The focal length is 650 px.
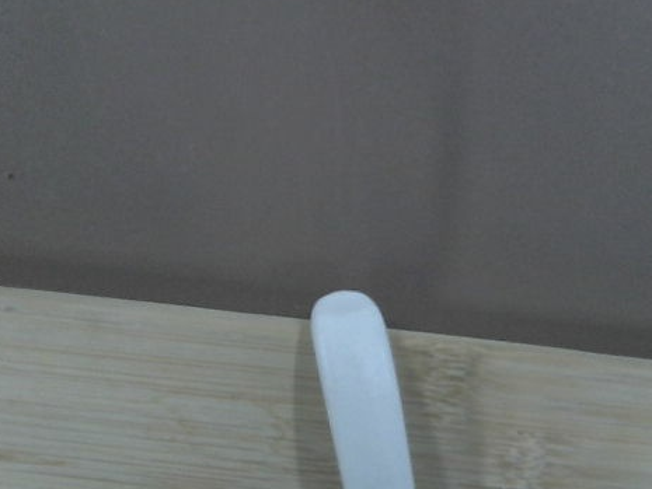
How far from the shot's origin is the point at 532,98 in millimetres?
172

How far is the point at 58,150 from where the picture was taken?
0.177 meters

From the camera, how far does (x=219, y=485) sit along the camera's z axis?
0.511ft

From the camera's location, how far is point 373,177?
0.173 m

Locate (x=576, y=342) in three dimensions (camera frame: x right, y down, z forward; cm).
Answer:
(6.6, 2.6, 16.7)

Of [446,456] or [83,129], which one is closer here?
[446,456]

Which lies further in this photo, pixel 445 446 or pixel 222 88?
pixel 222 88

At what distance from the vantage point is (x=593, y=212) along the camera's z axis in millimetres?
169

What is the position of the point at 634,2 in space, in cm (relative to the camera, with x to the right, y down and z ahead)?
(8.3, -6.5, 17.2)

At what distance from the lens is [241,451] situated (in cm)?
15.6

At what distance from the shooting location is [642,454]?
5.94 inches

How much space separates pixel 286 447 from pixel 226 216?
0.061 metres

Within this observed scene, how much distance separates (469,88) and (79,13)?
10.5cm

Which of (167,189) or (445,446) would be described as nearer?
(445,446)

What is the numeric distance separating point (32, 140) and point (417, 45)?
10.4 centimetres

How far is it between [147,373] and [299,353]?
0.036 m

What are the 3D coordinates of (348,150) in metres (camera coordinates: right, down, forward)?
(0.006, -0.025, 0.174)

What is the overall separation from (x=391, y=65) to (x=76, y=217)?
9.2cm

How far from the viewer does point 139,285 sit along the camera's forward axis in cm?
17.4

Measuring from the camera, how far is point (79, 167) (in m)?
0.177
